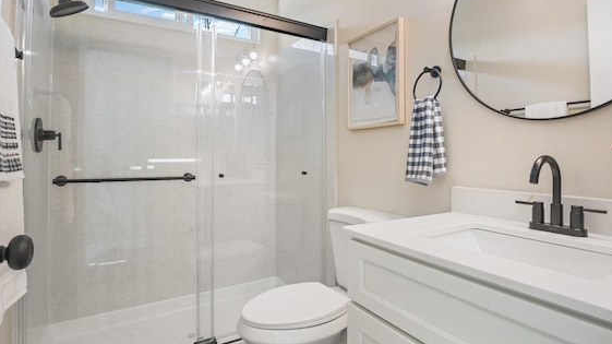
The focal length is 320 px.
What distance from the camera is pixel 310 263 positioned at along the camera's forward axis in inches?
90.8

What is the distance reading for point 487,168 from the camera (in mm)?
1186

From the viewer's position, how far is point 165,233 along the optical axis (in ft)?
7.73

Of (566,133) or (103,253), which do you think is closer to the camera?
(566,133)

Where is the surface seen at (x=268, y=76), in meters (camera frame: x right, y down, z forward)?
(-0.29, -0.76, 2.56)

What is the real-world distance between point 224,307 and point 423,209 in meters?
1.61

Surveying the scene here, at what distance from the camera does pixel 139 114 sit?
2.27m

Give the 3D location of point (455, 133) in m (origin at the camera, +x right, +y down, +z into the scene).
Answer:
(0.63, -0.16, 1.31)

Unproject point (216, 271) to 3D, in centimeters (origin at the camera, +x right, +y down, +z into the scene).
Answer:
(-67, 75, 242)

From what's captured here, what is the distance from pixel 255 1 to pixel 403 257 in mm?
2635

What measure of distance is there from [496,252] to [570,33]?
72cm

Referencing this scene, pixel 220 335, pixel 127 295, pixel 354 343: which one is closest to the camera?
pixel 354 343

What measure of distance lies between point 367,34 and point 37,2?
168cm

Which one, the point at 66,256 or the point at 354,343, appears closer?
the point at 354,343

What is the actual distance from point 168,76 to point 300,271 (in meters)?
1.71

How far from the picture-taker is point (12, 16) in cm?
136

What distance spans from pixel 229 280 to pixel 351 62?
1818 millimetres

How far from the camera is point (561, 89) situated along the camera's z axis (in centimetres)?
97

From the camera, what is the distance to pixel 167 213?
2.37m

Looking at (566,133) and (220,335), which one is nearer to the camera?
(566,133)

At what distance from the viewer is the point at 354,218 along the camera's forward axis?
5.19ft

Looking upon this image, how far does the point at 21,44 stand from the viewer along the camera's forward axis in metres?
1.45

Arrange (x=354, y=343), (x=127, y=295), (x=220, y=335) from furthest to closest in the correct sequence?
(x=127, y=295) → (x=220, y=335) → (x=354, y=343)
